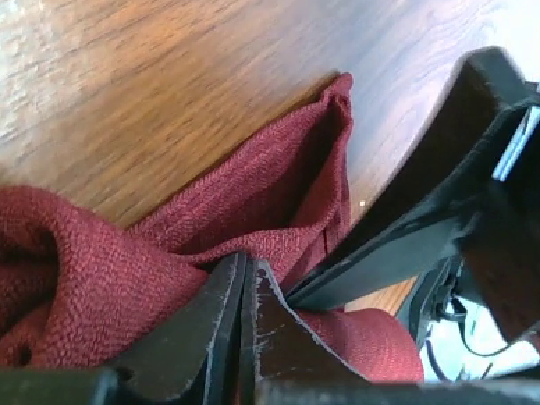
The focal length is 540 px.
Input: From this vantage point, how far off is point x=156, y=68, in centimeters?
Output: 11.6 centimeters.
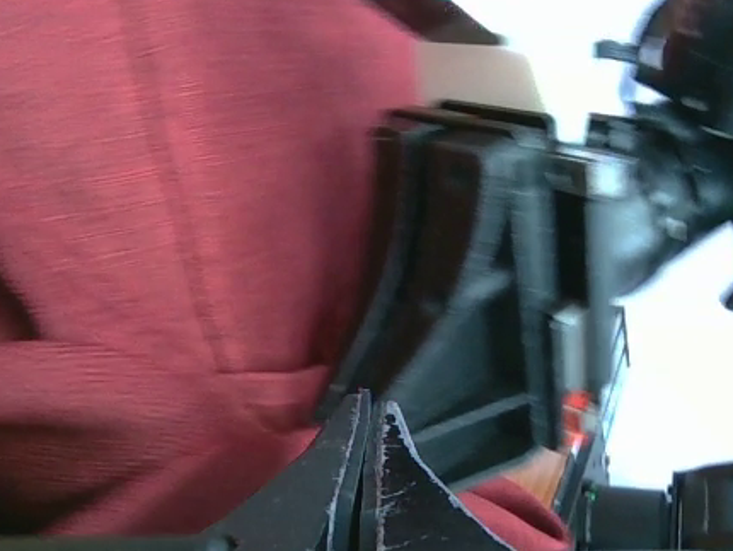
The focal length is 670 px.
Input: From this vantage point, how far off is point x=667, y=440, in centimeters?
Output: 76.0 centimeters.
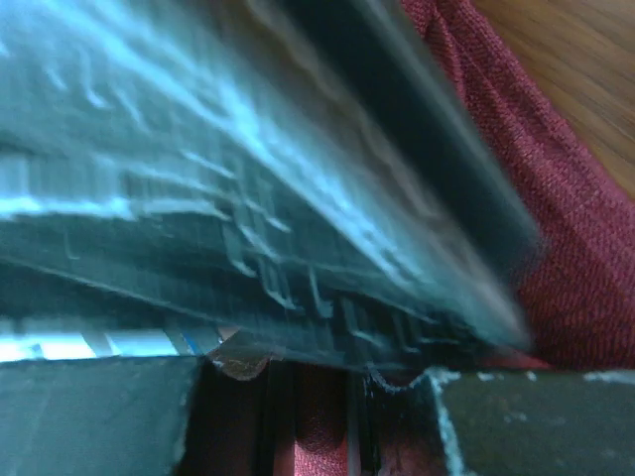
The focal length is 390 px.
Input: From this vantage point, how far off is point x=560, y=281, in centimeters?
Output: 8.5 centimeters.
